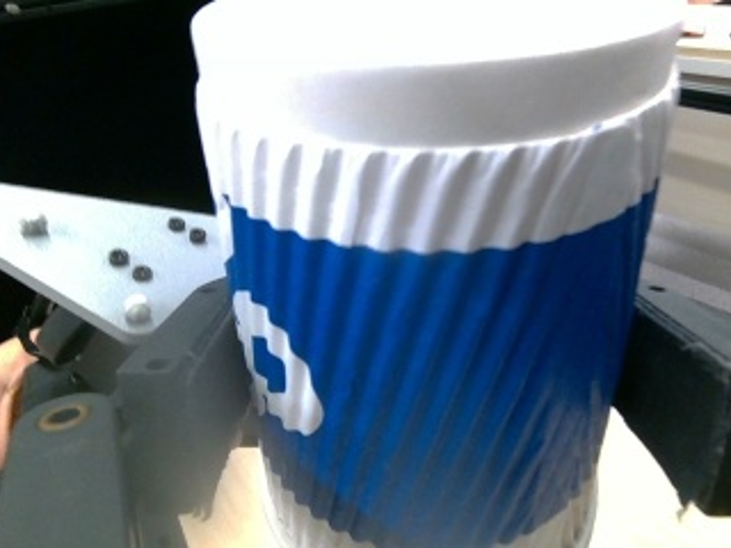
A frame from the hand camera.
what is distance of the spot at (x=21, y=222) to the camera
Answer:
12.4 centimeters
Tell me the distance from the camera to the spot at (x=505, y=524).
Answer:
6.6 centimeters
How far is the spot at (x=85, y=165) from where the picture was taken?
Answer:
118.8 centimeters
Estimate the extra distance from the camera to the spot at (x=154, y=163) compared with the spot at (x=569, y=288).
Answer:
124.1 centimeters
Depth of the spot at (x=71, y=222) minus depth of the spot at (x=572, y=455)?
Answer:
6.6 centimeters
